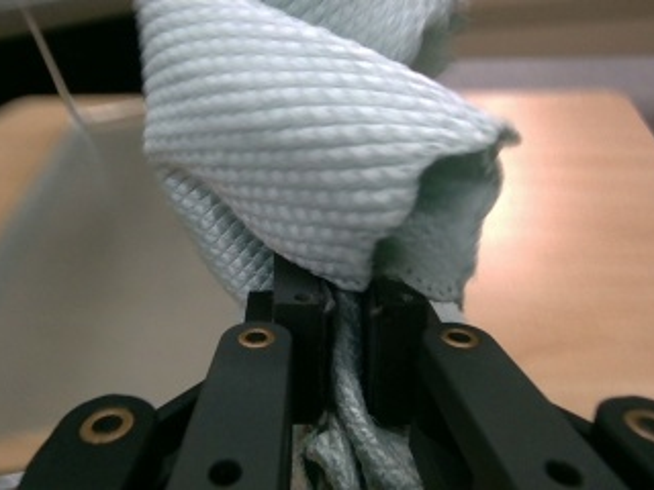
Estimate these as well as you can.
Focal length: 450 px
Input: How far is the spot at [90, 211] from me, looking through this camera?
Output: Roughly 15.5 inches
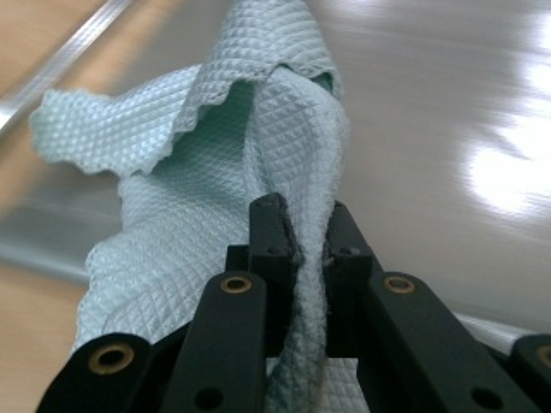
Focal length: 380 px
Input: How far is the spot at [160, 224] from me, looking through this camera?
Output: Roughly 4.2 inches
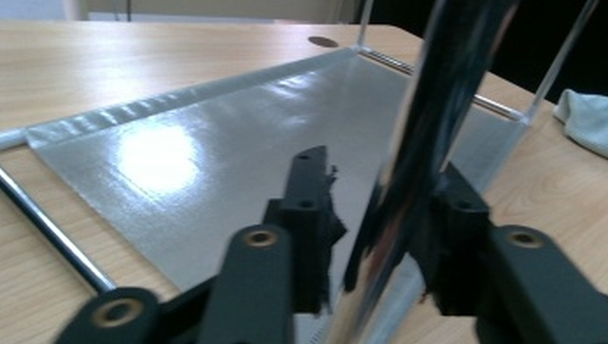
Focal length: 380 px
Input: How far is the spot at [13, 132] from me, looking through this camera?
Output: Roughly 10.9 inches
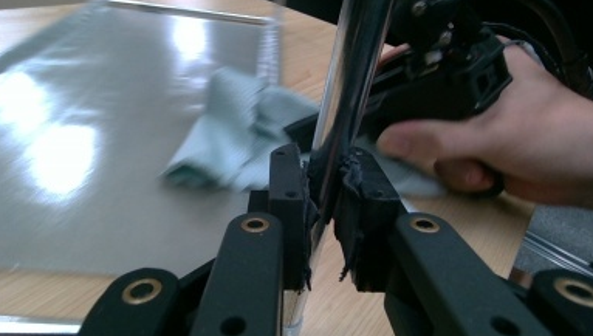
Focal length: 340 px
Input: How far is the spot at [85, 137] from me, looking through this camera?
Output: Roughly 9.4 inches
